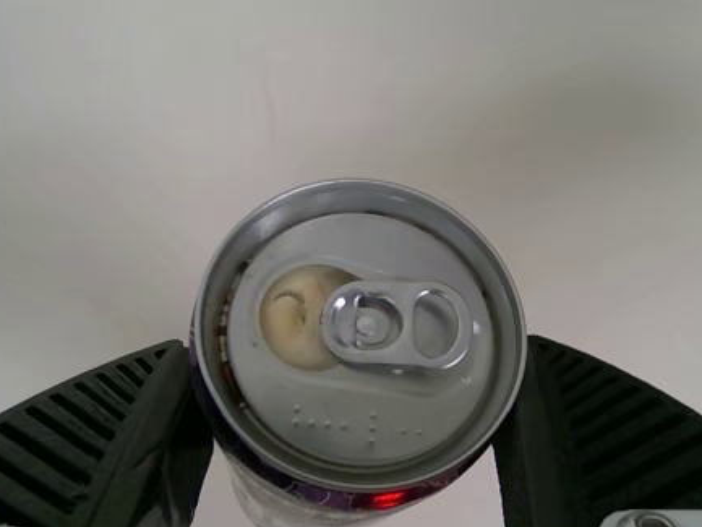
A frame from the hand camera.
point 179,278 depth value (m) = 0.32
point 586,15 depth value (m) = 0.43
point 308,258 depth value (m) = 0.11
